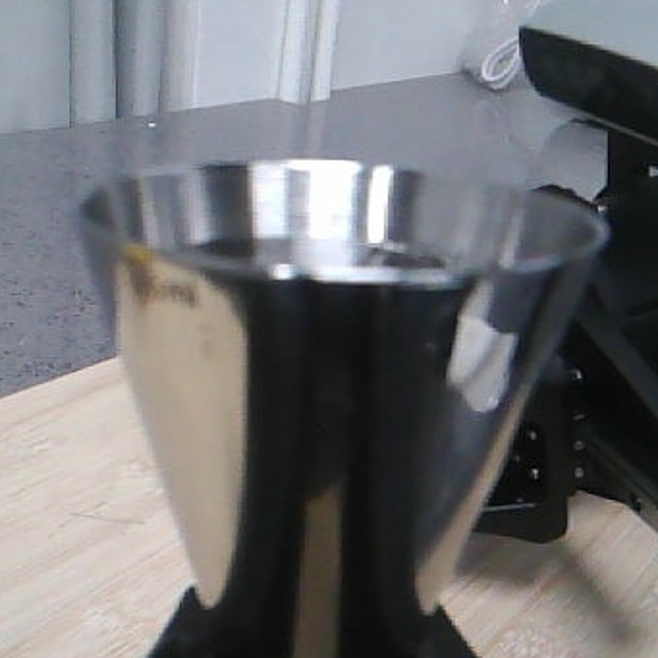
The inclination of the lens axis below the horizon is 23°.
